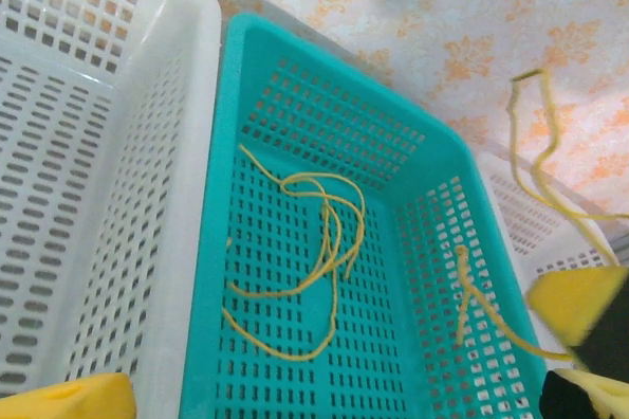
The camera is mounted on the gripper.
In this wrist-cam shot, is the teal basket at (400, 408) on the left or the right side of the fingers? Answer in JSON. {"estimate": "right"}
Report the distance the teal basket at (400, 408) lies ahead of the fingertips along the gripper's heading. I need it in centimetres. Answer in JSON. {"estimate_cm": 17.6}
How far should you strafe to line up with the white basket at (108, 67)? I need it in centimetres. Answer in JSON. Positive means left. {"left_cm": 17.5}
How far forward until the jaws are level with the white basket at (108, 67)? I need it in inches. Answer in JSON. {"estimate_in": 10.6}
